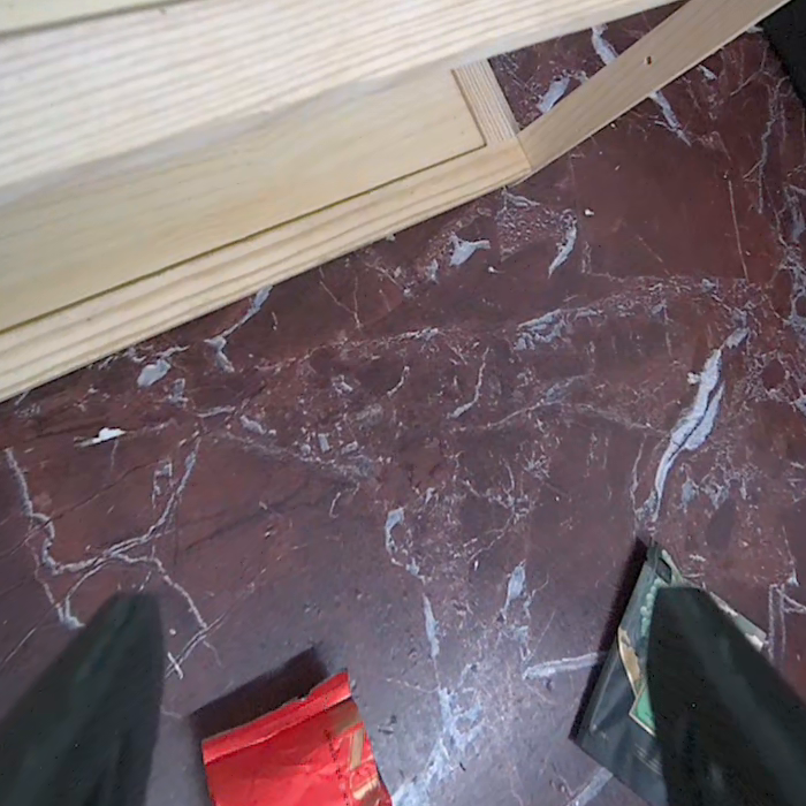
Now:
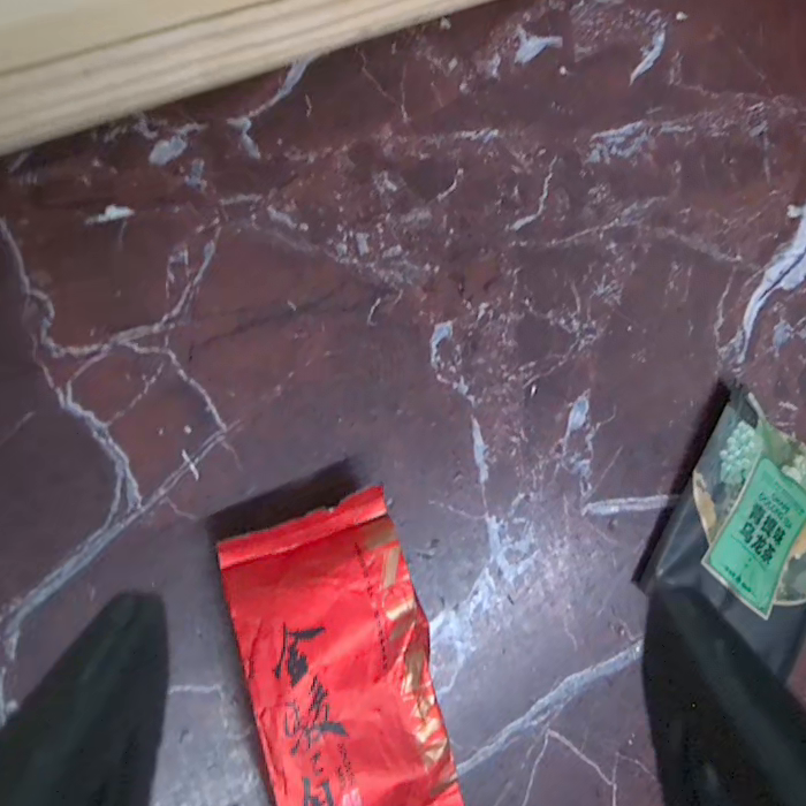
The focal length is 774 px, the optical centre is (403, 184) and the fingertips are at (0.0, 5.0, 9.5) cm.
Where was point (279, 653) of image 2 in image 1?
out of view
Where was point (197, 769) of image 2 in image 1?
out of view
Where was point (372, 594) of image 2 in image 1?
[340, 777]
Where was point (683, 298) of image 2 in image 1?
[602, 466]
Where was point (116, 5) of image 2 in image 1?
[112, 255]
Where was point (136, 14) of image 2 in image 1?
[130, 262]
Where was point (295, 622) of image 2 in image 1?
out of view
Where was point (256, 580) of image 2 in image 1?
[236, 773]
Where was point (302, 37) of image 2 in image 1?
[272, 268]
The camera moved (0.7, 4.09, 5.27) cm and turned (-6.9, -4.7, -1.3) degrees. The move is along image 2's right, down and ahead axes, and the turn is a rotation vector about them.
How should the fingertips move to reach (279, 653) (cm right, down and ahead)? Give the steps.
Same point in image 1: out of view, so can't triangulate
Depth by eye ~ 22.9 cm
Right of the camera ~ -3.7 cm
Down from the camera ~ 13.0 cm
From the fingertips = (right, down, depth) - fingertips = (-3.7, 13.0, 22.9) - (0.0, 5.0, 9.5) = (-3.7, 8.0, 13.4) cm
Between the fingers? no
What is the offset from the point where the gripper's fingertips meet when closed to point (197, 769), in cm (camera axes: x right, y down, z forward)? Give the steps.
Same point in image 1: out of view, so can't triangulate
Depth by eye ~ 23.0 cm
Right of the camera ~ -6.1 cm
Down from the camera ~ 16.3 cm
From the fingertips = (right, down, depth) - fingertips = (-6.1, 16.3, 23.0) - (0.0, 5.0, 9.5) = (-6.1, 11.3, 13.5) cm
Between the fingers? no
